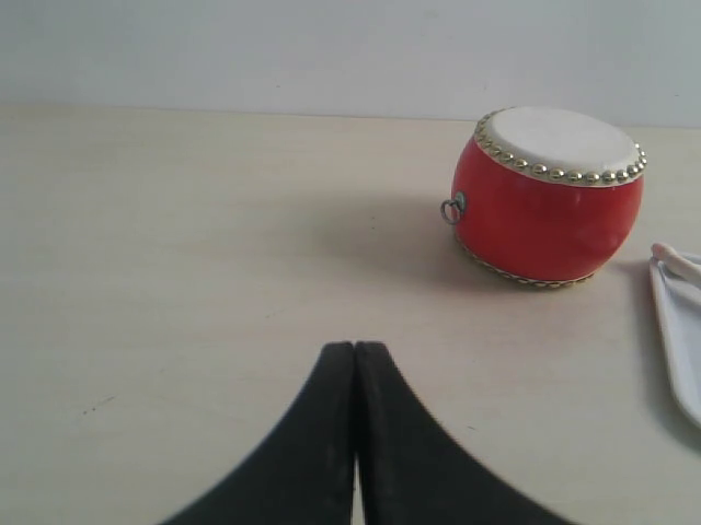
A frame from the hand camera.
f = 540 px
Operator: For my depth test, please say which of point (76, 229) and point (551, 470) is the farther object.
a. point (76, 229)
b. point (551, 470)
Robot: a. point (76, 229)
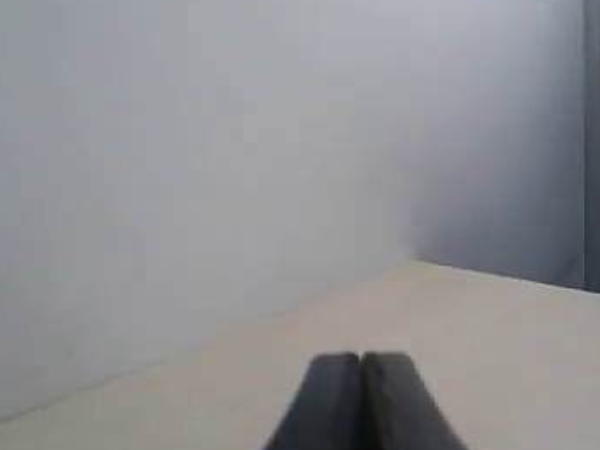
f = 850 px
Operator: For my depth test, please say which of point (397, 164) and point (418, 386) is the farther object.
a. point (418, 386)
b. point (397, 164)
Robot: b. point (397, 164)
